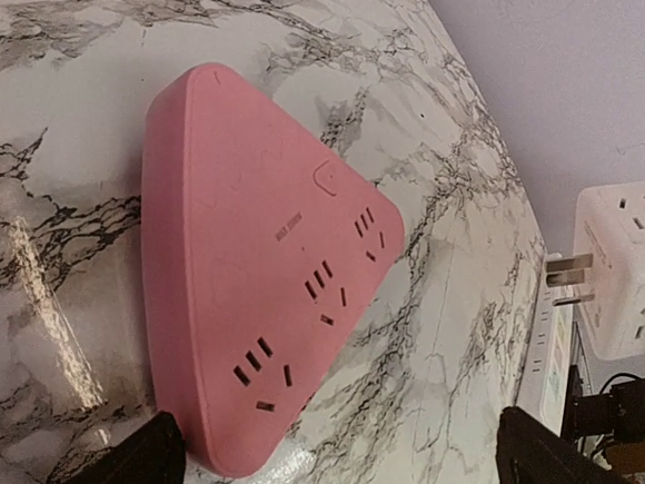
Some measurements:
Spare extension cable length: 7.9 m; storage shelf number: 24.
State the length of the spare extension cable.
7.9 m
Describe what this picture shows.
A pink, rounded triangular power strip with three sets of socket slots lies on a marbled surface, with a white plug adapter and a white strip off to the right and dark gripper tips at the bottom edge.
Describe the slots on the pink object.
They are dark, narrow slits arranged in three similar groups along one edge.
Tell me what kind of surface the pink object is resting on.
It rests on a white surface with dark, marble-like veining.
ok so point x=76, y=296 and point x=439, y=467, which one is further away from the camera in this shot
point x=439, y=467
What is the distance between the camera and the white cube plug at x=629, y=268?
around 0.094 metres
